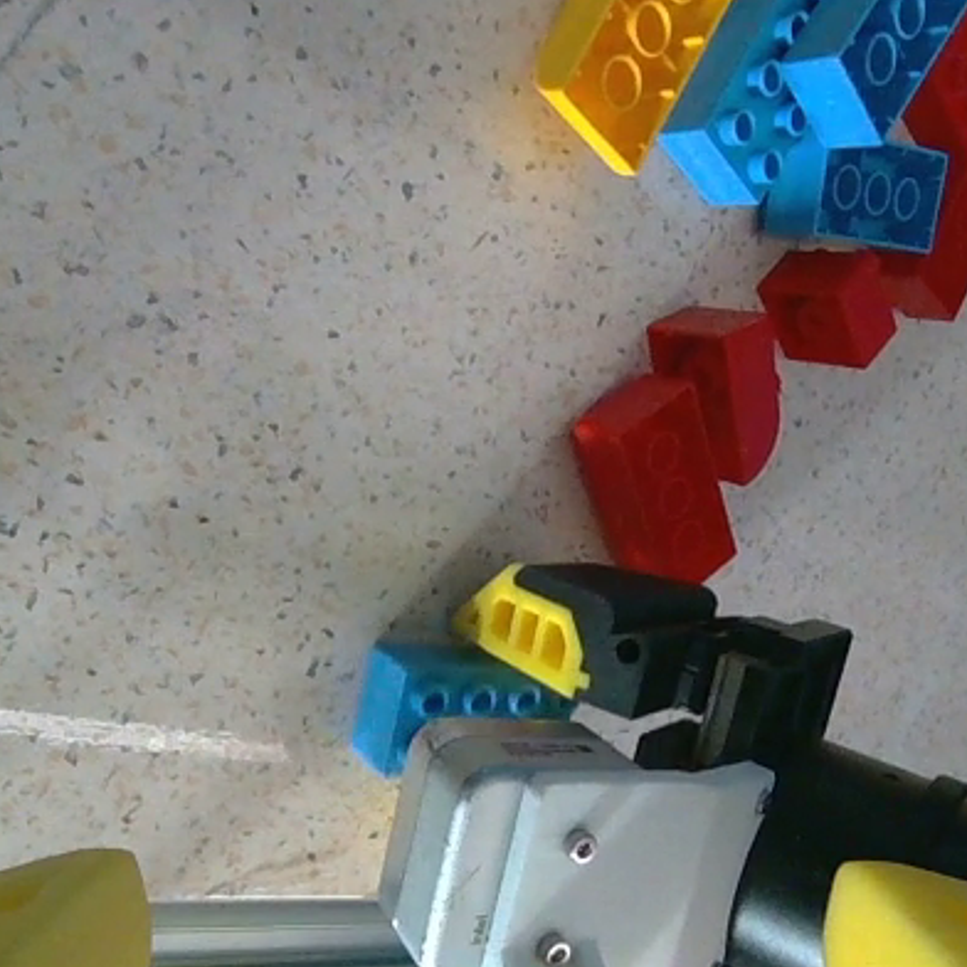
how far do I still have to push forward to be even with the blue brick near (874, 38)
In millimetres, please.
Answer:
~223 mm
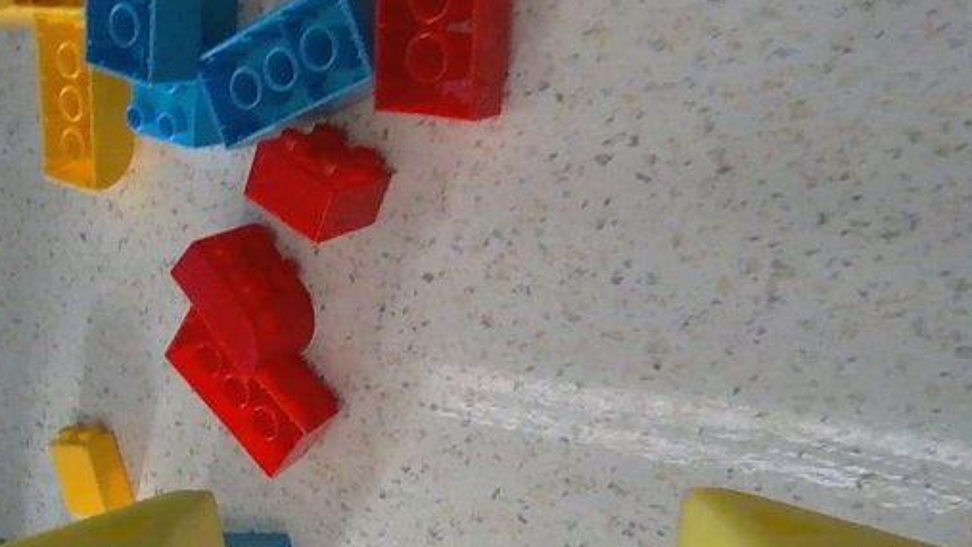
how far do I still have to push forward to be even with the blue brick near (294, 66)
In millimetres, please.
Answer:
~157 mm
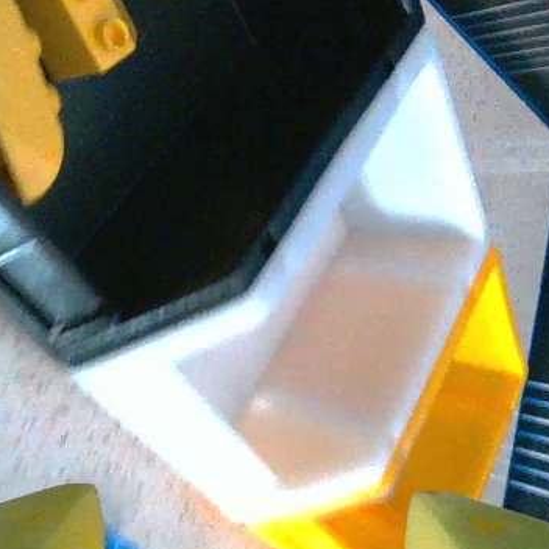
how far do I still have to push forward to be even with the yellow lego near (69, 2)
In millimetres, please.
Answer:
~125 mm
